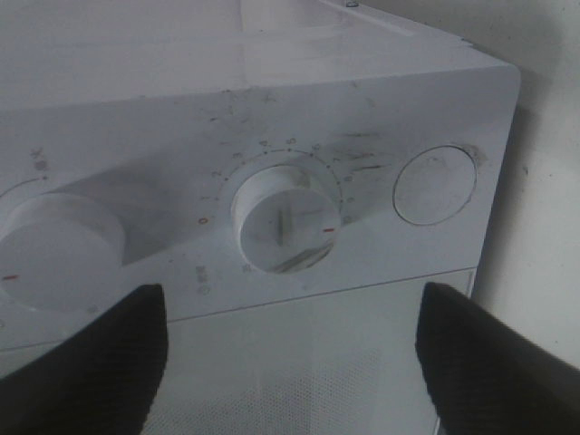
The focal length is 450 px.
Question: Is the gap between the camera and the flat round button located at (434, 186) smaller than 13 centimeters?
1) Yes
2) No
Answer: 2

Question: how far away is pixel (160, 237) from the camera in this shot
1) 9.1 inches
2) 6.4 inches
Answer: 2

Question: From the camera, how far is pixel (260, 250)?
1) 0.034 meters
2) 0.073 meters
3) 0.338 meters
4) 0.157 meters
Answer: 4

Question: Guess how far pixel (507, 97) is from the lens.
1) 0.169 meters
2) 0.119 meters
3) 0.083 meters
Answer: 1

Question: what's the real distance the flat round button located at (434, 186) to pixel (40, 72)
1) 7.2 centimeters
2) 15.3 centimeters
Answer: 2

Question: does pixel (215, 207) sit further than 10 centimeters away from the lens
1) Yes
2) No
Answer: 1

